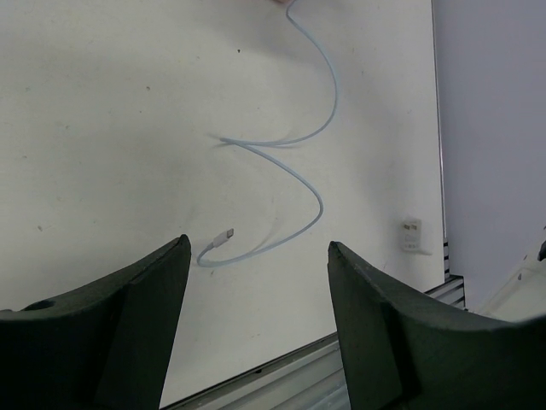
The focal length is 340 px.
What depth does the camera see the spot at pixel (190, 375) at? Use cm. 31.1 centimeters.
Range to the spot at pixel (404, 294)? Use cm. 8.7 centimeters.
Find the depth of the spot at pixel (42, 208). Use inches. 9.4 inches.
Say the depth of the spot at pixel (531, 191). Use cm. 63.8 centimeters.
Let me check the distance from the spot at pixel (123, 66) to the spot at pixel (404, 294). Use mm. 287 millimeters.
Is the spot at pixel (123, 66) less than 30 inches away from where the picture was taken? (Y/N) Y.
